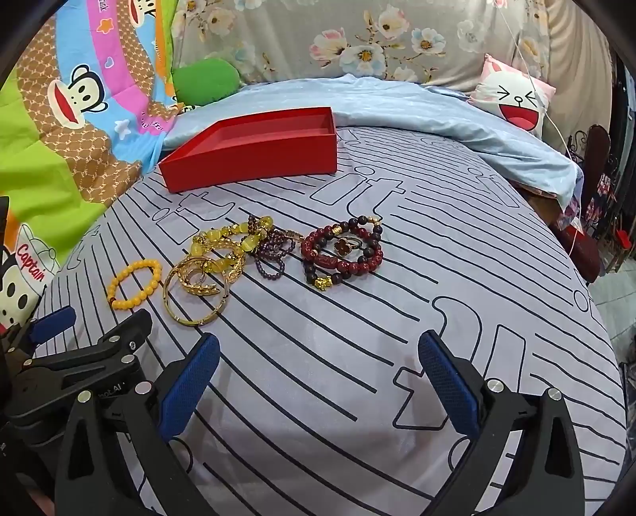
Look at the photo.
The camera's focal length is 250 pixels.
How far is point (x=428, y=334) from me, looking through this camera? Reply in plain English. The depth of point (x=428, y=334) is 10.8 cm.
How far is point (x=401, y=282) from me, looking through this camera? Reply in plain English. The depth of point (x=401, y=282) is 16.9 cm.
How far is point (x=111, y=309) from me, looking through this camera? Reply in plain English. The depth of point (x=111, y=309) is 16.2 cm.
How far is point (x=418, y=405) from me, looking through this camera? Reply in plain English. The depth of point (x=418, y=405) is 10.7 cm.
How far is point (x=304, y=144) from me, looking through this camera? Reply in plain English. The depth of point (x=304, y=144) is 25.6 cm.
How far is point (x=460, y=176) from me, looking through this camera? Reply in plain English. The depth of point (x=460, y=176) is 28.3 cm.
